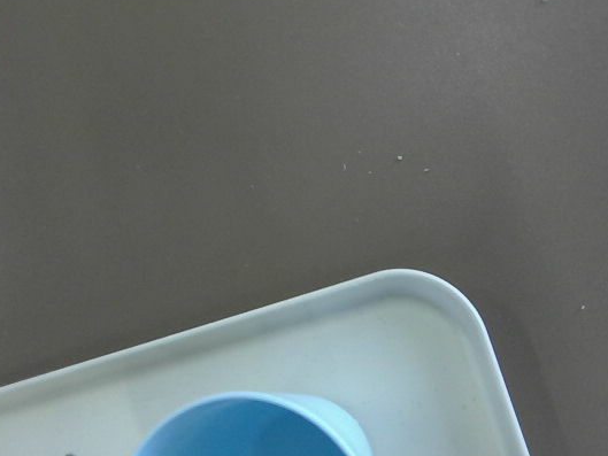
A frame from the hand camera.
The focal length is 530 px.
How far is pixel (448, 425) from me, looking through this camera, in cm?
Estimated at 21 cm.

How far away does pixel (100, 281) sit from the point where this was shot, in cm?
The depth is 26 cm.

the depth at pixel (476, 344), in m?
It's roughly 0.21 m from the lens.

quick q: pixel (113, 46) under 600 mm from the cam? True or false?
true

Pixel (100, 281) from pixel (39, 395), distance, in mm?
Somewhere around 60 mm.

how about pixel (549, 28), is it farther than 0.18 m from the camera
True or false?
true

